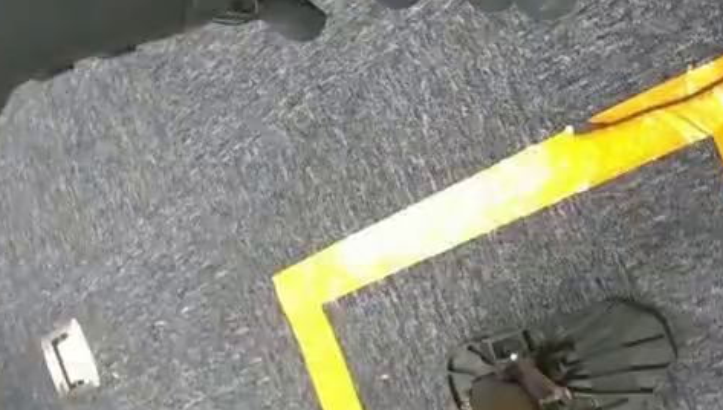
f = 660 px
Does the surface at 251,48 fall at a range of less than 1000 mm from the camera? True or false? true
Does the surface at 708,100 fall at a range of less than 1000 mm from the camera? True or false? true
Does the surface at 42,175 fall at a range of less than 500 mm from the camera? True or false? false
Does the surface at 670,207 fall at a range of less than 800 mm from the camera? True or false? true
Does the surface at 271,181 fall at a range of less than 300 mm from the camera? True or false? false
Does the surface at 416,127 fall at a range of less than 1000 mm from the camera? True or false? true
